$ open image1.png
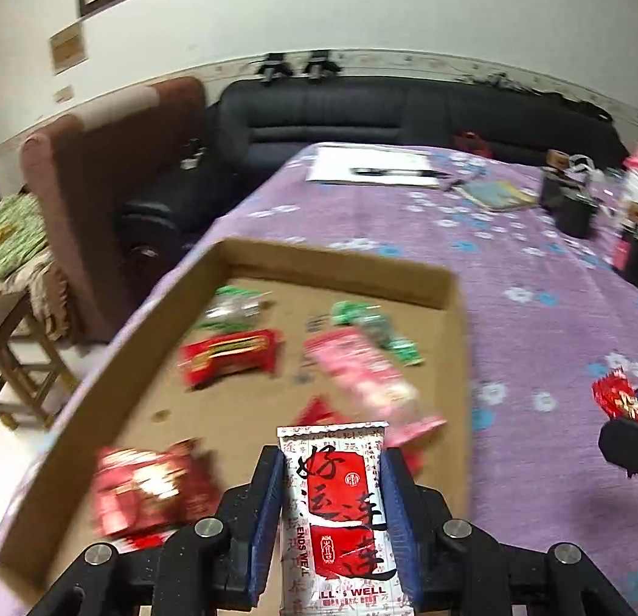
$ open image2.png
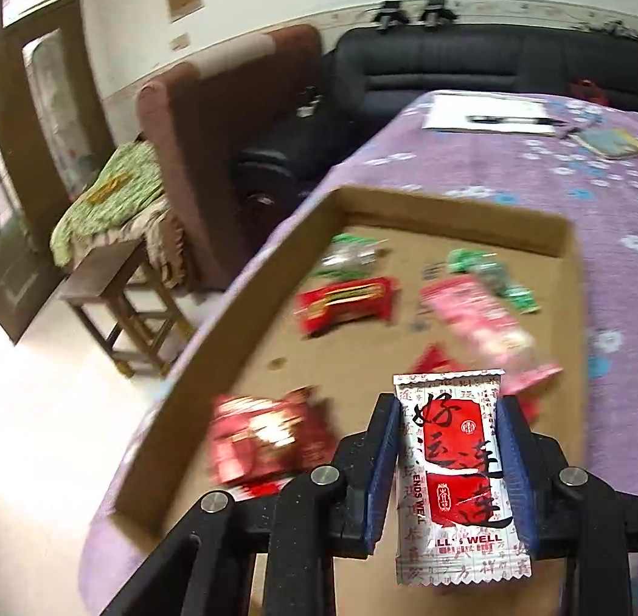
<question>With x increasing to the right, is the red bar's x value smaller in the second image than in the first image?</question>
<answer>no</answer>
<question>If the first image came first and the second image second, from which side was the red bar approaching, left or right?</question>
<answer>left</answer>
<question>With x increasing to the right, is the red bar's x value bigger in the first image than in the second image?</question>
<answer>no</answer>
